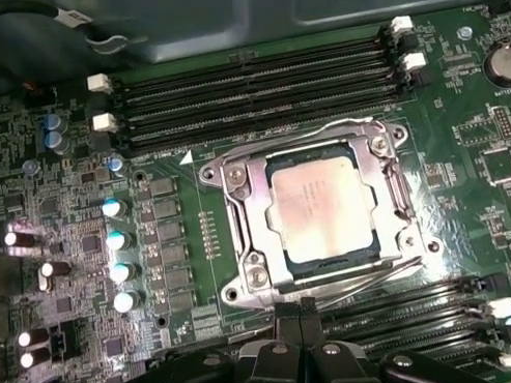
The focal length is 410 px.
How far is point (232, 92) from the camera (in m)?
0.202
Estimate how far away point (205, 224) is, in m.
0.189
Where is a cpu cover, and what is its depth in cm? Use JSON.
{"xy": [251, 240], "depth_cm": 18.4}
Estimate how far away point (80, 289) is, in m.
0.181
